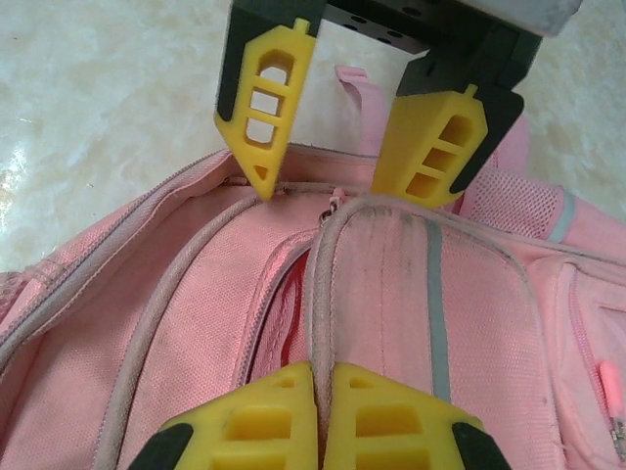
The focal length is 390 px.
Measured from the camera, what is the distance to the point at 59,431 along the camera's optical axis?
12.1 centimetres

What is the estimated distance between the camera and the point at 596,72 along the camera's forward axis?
18.11 inches

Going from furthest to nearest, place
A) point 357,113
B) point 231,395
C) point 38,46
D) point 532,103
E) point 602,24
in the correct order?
1. point 602,24
2. point 532,103
3. point 357,113
4. point 38,46
5. point 231,395

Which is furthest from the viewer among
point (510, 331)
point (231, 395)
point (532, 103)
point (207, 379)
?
point (532, 103)

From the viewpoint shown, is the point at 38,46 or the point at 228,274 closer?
the point at 228,274

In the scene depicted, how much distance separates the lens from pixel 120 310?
0.143 m

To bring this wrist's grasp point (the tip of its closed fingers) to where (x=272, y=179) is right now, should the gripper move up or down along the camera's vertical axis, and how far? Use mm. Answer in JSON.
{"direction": "up", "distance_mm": 57}

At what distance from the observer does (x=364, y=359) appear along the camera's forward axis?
0.108 meters

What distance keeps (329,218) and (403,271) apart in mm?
33

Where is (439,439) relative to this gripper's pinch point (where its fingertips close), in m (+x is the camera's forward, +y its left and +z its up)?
(-0.034, -0.019, 0.004)

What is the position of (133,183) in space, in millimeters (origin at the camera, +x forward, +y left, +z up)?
(211, 99, 31)

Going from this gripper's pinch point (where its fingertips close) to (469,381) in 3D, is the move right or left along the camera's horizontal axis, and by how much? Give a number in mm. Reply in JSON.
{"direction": "right", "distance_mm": 55}

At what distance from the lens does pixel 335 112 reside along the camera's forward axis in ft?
0.930

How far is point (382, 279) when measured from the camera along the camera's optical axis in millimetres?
122

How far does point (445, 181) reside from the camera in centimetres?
14.1

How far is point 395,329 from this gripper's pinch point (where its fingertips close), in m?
0.038

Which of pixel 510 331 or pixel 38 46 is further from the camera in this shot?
pixel 38 46

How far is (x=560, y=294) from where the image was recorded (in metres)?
0.206

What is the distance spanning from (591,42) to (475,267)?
1.666 feet

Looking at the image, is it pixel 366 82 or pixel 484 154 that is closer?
pixel 484 154

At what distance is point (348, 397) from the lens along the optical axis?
0.239 feet

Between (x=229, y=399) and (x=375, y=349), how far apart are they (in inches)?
2.06

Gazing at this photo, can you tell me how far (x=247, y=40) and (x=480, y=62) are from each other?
71 millimetres

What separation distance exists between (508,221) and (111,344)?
226mm

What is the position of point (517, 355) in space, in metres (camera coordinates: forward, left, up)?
(0.156, -0.084, -0.048)

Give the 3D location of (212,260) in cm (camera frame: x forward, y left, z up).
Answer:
(14.4, 3.7, -0.8)

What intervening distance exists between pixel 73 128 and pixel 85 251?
116 millimetres
